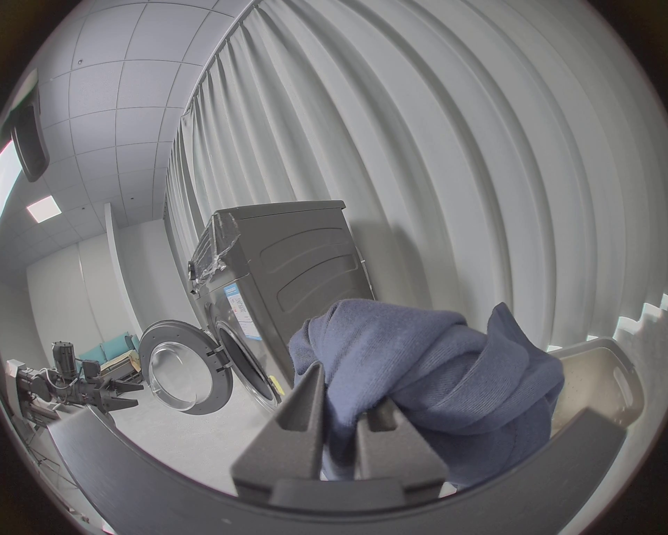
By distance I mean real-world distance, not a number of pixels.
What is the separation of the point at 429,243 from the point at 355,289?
324 millimetres

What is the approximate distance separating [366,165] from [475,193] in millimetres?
435

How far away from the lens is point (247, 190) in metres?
1.10

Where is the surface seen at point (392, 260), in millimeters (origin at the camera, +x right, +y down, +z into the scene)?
(242, -29, 730)

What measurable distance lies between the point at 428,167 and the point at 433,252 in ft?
1.04

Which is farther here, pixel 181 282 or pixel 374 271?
pixel 181 282

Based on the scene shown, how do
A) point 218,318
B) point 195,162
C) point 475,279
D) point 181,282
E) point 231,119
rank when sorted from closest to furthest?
point 218,318 → point 475,279 → point 231,119 → point 195,162 → point 181,282

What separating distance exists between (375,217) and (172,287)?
483.7cm

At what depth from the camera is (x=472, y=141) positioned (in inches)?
16.51

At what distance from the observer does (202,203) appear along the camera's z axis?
140.2cm

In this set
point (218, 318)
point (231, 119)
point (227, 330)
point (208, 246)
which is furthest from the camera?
point (231, 119)

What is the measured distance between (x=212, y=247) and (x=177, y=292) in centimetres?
476.1

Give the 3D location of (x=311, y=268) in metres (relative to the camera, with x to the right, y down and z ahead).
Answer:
(-0.050, 0.002, 0.410)

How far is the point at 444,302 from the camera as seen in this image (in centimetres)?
62.5

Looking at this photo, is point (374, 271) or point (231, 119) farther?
point (231, 119)

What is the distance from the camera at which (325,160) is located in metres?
0.69

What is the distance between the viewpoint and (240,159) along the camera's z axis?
1012mm

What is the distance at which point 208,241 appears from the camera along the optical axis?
298mm

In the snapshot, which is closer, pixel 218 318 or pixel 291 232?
pixel 291 232

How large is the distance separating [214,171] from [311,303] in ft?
5.01

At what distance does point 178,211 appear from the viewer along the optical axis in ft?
5.75

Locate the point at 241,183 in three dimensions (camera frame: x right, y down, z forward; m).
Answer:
(-0.647, -0.591, 1.118)

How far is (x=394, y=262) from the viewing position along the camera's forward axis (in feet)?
2.40
